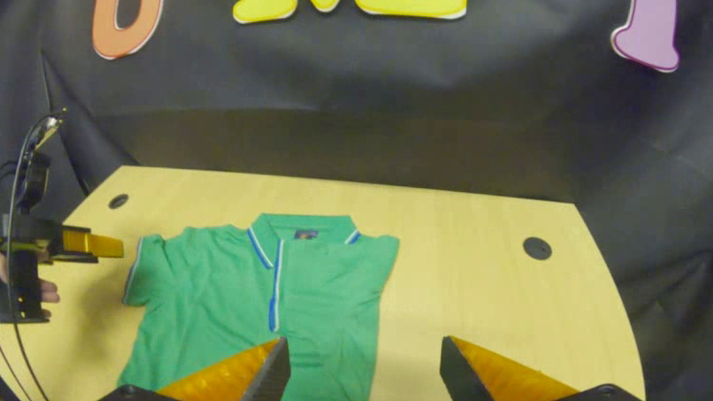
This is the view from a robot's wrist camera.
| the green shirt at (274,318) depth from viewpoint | 33.0 cm |
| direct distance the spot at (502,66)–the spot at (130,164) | 87.1 cm |
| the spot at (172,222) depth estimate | 48.9 cm |
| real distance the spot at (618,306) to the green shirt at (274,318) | 50.4 cm |
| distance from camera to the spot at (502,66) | 34.6 cm |
